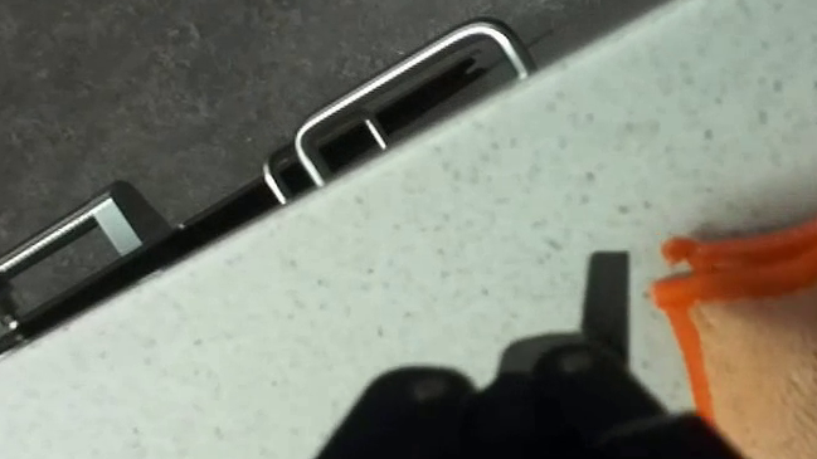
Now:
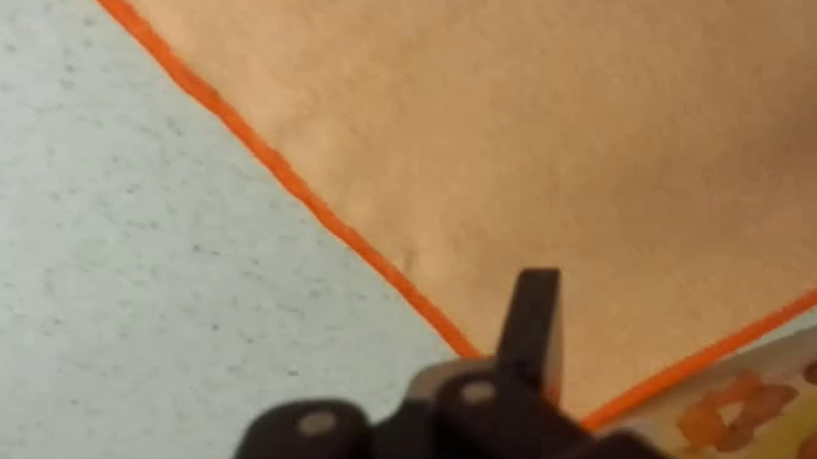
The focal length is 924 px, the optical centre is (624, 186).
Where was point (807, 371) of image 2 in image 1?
out of view
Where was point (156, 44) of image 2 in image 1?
out of view
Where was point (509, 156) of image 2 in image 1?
out of view
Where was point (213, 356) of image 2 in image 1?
out of view
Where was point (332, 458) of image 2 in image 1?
on the gripper
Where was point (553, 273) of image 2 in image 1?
on the gripper
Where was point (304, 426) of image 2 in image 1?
on the gripper
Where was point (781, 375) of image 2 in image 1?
out of view
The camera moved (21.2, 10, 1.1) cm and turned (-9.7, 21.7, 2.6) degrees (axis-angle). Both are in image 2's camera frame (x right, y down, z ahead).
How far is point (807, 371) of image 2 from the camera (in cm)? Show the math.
Match in image 1: out of view, so can't triangulate
Estimated depth ≈ 27.3 cm
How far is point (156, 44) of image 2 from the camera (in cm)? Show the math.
Match in image 1: out of view, so can't triangulate
Estimated depth ≈ 23.2 cm
